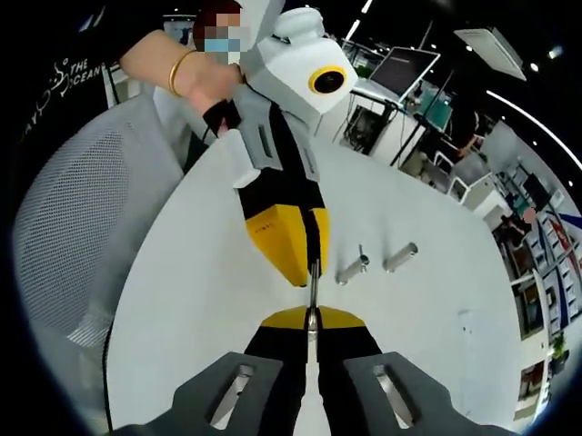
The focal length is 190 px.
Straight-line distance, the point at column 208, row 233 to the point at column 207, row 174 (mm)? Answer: 122 mm
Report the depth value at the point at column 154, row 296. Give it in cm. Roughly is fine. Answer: 16 cm
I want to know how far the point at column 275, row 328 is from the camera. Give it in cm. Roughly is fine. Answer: 8 cm
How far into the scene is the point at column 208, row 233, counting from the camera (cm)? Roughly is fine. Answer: 24 cm
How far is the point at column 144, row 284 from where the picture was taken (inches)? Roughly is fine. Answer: 6 in
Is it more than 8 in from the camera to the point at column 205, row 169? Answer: Yes
